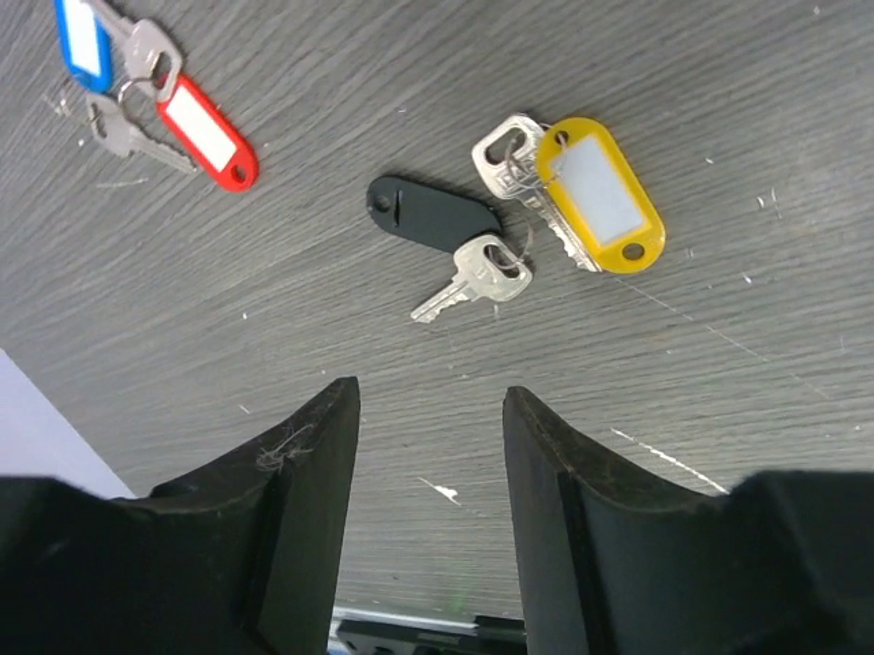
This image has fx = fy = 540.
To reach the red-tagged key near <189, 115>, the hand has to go left.
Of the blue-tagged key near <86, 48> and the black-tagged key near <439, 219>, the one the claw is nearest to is the black-tagged key.
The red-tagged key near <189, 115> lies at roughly 19.4 centimetres from the camera.
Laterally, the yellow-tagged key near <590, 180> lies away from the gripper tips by 4.4 centimetres to the right.
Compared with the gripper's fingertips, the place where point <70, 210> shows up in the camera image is higher.
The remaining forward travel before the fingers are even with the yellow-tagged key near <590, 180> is 4.3 centimetres.
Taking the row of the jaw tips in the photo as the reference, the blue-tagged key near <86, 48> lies above it.
